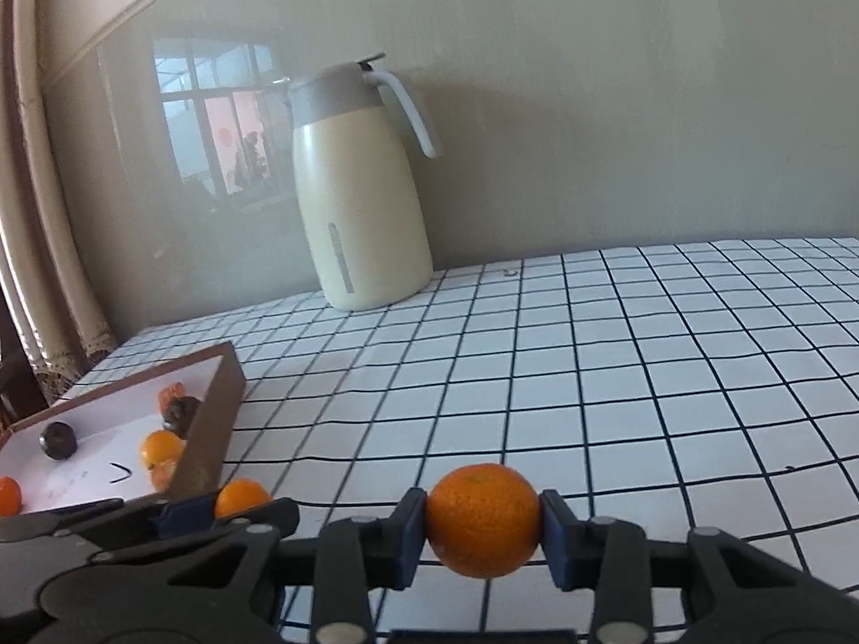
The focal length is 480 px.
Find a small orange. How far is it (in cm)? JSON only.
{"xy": [482, 517], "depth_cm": 12.4}
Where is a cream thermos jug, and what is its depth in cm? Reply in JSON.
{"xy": [354, 181], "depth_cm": 43.5}
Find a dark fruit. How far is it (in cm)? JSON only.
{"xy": [180, 410], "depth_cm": 33.8}
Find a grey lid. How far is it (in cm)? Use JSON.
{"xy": [340, 89], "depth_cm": 39.4}
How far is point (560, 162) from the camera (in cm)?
51.0
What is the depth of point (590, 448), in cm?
26.9
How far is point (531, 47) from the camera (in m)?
0.439
